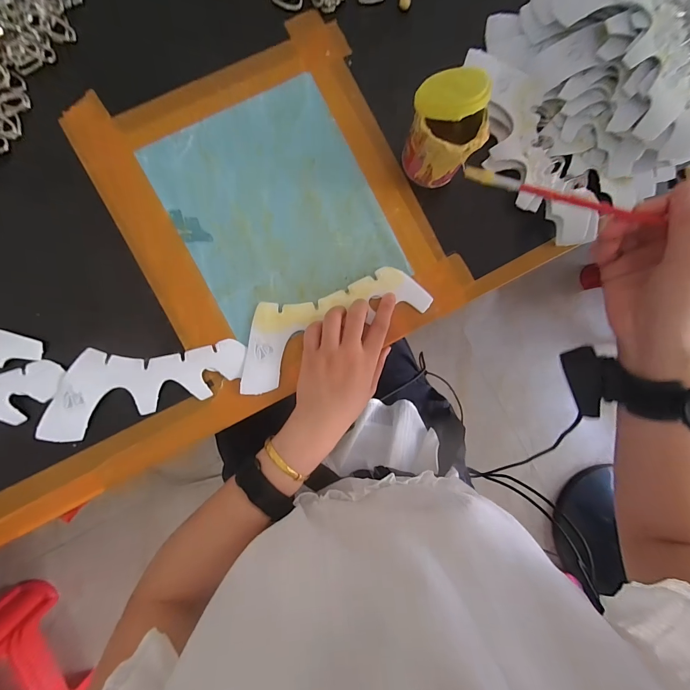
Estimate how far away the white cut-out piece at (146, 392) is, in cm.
33.4
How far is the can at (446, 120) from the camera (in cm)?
33.3
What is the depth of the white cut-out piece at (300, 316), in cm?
35.5
